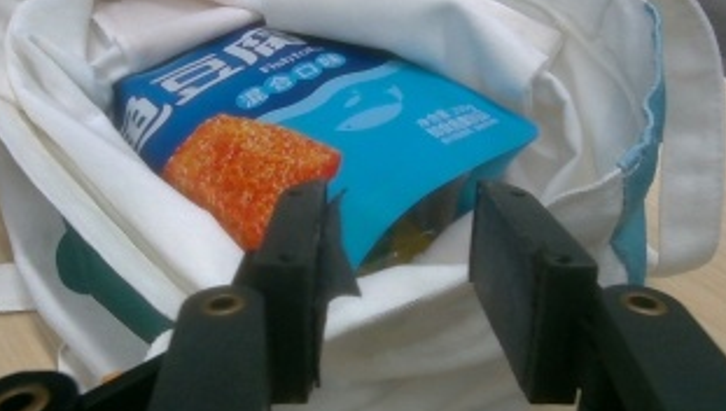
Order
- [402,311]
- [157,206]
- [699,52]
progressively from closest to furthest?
[402,311] → [157,206] → [699,52]

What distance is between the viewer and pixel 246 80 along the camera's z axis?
0.792ft

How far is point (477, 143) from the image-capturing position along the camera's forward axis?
0.206 m

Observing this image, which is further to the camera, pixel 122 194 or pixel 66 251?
pixel 66 251

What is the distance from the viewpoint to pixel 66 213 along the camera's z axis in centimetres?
17.4

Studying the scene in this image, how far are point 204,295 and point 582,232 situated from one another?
0.371ft

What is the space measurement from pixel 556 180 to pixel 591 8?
79 mm

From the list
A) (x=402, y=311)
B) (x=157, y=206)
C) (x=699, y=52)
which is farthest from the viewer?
(x=699, y=52)

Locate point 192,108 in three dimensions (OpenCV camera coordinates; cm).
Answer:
(-7.9, -4.5, 23.3)

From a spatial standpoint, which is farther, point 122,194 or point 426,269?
point 122,194

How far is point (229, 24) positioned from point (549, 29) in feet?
0.557

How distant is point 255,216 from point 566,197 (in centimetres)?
11.0

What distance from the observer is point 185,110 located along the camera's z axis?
0.233 meters

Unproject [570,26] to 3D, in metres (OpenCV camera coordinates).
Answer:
(0.097, -0.083, 0.234)

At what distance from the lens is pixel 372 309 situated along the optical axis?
0.133 meters

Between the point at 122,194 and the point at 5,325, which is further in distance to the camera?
the point at 5,325

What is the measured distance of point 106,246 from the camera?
0.168m

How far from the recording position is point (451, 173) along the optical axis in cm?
18.9

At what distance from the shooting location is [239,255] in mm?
169

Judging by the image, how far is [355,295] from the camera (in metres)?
0.136

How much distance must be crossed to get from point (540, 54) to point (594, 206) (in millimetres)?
109

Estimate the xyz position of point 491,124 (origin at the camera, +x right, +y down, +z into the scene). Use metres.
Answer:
(0.056, -0.035, 0.220)

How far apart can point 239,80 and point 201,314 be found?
0.637 feet
